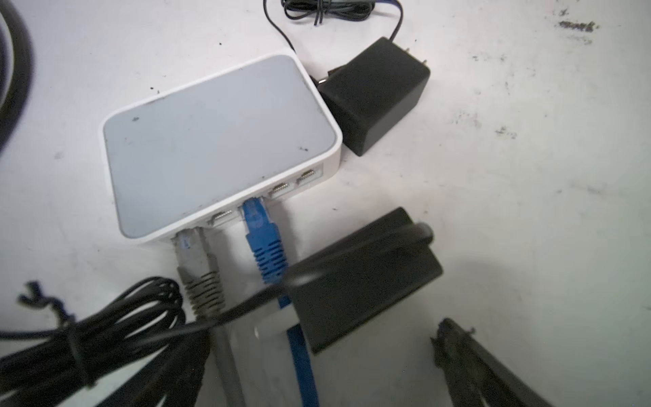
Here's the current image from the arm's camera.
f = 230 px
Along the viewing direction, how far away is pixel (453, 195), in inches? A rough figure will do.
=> 5 inches
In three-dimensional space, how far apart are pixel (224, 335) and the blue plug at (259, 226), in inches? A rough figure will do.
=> 2 inches
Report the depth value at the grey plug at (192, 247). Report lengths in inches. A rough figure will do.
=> 4 inches
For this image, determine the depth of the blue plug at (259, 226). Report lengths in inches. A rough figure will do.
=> 4 inches
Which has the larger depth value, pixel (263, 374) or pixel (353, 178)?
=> pixel (353, 178)
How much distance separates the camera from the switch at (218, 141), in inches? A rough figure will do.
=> 4 inches
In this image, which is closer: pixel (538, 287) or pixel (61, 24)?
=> pixel (538, 287)
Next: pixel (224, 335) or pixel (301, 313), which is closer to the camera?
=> pixel (301, 313)
